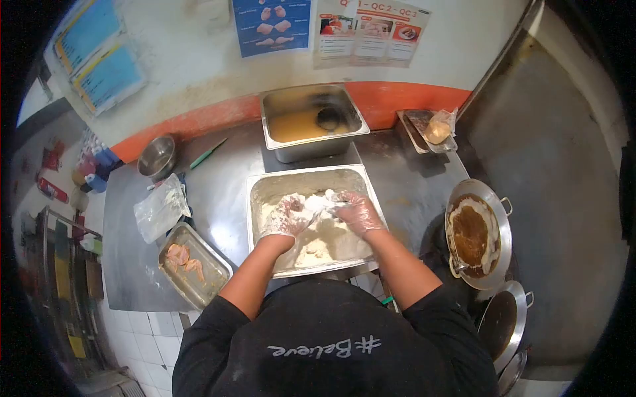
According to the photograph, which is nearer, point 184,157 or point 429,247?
point 184,157

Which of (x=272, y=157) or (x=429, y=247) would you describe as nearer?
(x=272, y=157)

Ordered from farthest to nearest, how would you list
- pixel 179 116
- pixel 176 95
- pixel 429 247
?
1. pixel 429 247
2. pixel 179 116
3. pixel 176 95

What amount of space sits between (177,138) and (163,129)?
8.0cm

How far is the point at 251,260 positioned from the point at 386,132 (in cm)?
97.5

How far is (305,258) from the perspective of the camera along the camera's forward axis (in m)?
0.560

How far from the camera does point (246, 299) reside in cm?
32.9

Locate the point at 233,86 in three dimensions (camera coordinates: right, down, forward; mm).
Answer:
(-315, -375, 594)

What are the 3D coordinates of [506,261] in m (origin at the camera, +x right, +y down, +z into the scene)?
(0.875, 0.325, 0.635)

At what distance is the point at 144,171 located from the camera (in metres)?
0.613

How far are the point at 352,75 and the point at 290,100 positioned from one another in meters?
0.259

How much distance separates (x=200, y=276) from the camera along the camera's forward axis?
52.5 centimetres

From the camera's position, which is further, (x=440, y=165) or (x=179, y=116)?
(x=440, y=165)

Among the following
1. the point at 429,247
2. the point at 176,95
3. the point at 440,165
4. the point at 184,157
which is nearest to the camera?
the point at 176,95

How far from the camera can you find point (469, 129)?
1117 millimetres

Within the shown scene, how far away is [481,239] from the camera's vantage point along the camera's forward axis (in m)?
0.687

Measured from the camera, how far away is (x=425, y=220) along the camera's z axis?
3.062 feet

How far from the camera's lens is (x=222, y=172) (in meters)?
0.694

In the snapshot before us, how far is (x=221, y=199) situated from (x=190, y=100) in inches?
14.96

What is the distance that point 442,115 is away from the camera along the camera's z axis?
794 mm

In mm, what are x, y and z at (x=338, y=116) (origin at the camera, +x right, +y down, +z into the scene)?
(57, -293, 732)

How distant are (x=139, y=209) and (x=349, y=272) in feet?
2.614

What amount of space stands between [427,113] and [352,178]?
827mm
